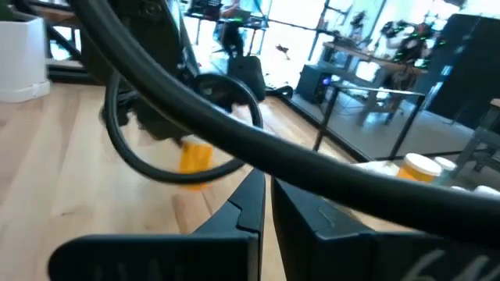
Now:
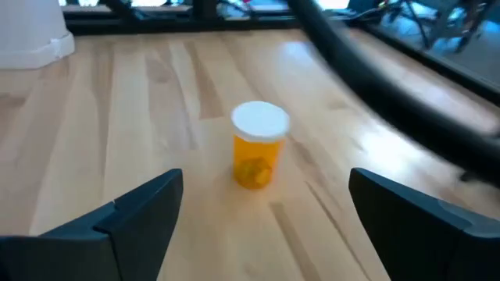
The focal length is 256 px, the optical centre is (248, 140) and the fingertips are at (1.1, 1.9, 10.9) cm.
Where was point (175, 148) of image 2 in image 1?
[116, 161]
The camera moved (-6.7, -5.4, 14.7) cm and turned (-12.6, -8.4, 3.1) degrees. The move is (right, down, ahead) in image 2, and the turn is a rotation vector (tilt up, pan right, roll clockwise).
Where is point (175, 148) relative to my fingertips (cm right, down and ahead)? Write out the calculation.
Match in image 1: (116, 161)
Lens distortion: small
Without the rotation = (116, 161) rotated by (12.6, 8.4, -3.1) degrees = (160, 111)
Disparity in y = 111 - 148 = -37 px
Pixels from centre = 111 - 140 = -29 px
Depth = (focal length * move down - pixels from centre * move ahead) / disparity = (256 * (-5.4) - (-29) * 14.7) / (-37) = (-1382.4 - (-426.3)) / (-37) = -956.1 / (-37) = 25.8 cm
Right of the camera = (x - centre x) * depth / focal length = (175 - 248) * 25.8 / 256 = -7.4 cm
Down from the camera = (y - centre y) * depth / focal length = (148 - 140) * 25.8 / 256 = 0.8 cm
Offset = (right, down, depth) - fingertips = (-7.4, 0.8, 25.8) - (1.1, 1.9, 10.9) = (-8.5, -1.1, 14.9) cm
If I closed now, would that point be between the fingertips? no
